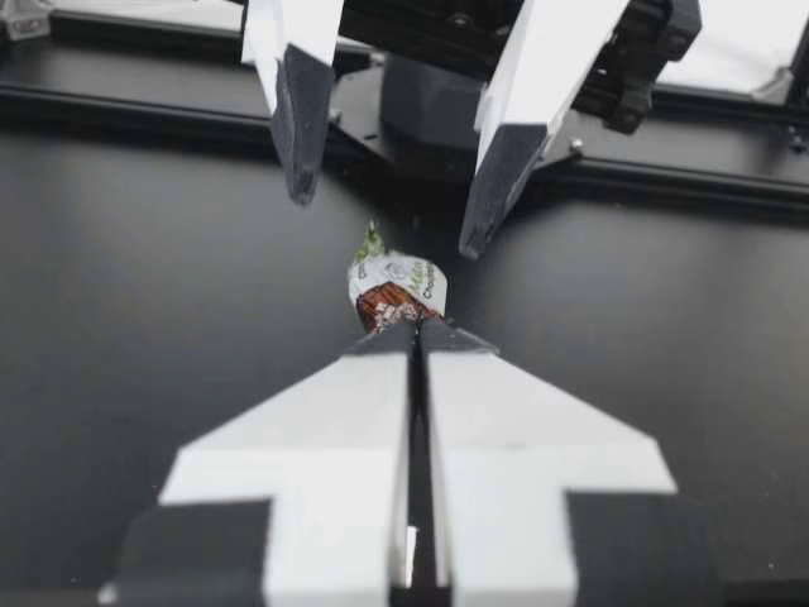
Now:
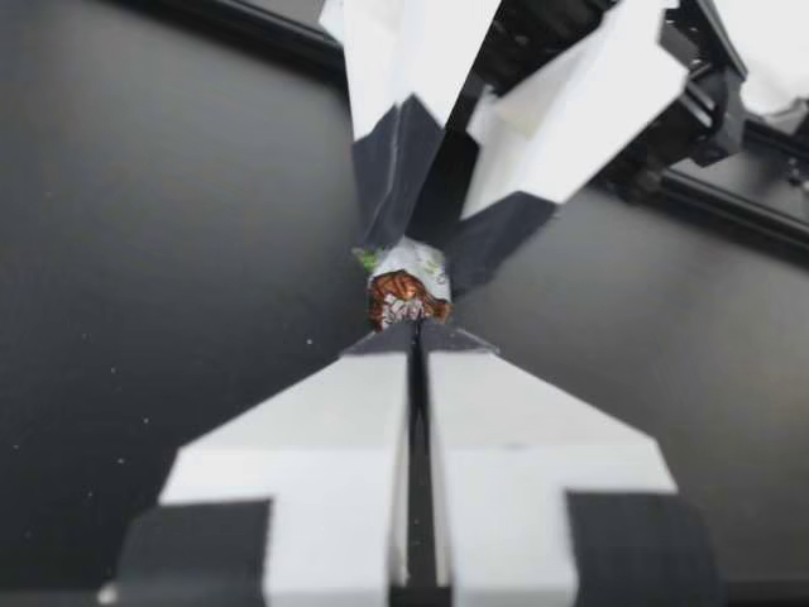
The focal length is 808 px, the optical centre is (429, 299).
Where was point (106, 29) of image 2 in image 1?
[98, 172]
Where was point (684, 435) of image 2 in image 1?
[737, 427]
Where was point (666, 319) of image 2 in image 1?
[694, 315]
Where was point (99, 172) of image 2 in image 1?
[112, 306]
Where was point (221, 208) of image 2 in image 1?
[233, 312]
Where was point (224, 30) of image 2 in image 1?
[208, 146]
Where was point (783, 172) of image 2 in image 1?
[784, 143]
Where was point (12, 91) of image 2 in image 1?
[20, 251]
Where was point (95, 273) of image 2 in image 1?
[124, 403]
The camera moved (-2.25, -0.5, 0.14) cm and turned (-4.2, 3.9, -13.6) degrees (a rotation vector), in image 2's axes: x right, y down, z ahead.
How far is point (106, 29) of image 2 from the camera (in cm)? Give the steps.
Match in image 1: (98, 172)
Lens distortion: small
Corrected for the turn = (98, 172) rotated by (4.2, -3.9, 13.6) degrees = (74, 21)
Parallax in x = 74 - 106 = -32 px
Pixels from centre = 74 - 429 = -355 px
Depth = (focal length · move right - pixels from centre · move ahead) / parallax = (808 · (-2.25) - (-355) · 0.14) / (-32) = (-1818 - (-49.7)) / (-32) = -1768.3 / (-32) = 55.3 cm
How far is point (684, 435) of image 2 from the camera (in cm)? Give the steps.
Match in image 1: (737, 427)
Lens distortion: small
Corrected for the turn = (737, 427) rotated by (4.2, -3.9, 13.6) degrees = (643, 425)
Parallax in x = 643 - 684 = -41 px
Pixels from centre = 643 - 429 = 214 px
Depth = (focal length · move right - pixels from centre · move ahead) / parallax = (808 · (-2.25) - 214 · 0.14) / (-41) = (-1818 - 29.96) / (-41) = -1847.96 / (-41) = 45.1 cm
